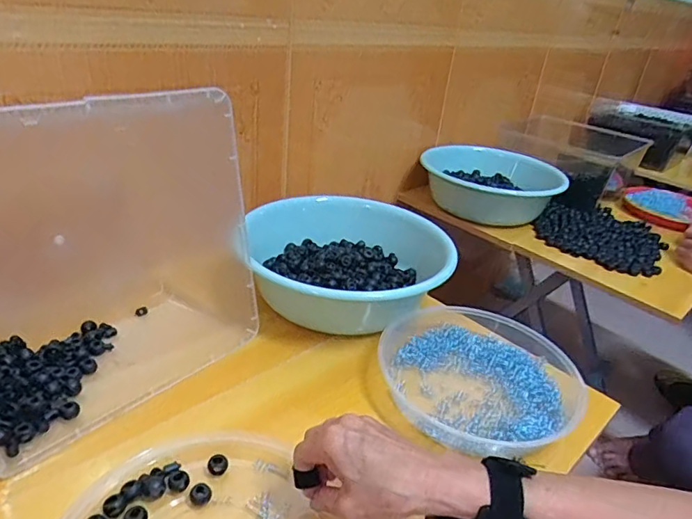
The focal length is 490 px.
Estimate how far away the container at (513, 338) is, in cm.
58.1
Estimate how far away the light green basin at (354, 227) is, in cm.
70.9
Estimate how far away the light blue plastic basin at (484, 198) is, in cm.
105.1
